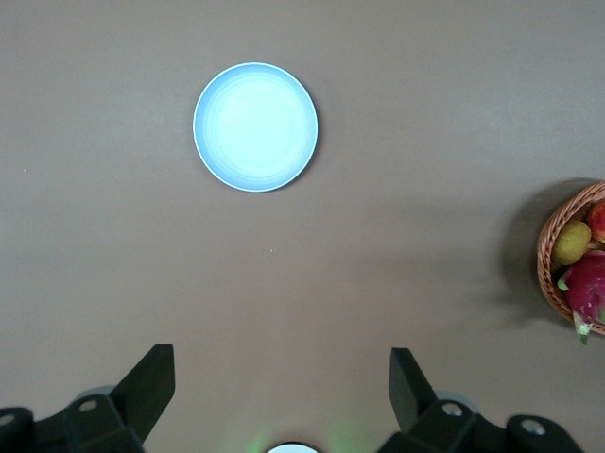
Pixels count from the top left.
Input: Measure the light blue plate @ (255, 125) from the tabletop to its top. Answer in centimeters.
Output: 1.9 cm.
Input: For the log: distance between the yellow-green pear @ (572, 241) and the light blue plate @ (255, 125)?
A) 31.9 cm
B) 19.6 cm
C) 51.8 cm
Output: C
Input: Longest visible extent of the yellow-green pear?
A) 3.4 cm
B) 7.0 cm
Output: B
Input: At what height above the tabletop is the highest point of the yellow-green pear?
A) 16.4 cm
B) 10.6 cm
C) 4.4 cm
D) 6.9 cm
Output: D
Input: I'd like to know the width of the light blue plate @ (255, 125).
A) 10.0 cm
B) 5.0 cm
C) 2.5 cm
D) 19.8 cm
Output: D
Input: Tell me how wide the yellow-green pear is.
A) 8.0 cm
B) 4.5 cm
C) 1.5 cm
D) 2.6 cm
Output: B
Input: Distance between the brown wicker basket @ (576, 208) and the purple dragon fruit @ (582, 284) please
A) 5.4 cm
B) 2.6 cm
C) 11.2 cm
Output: C
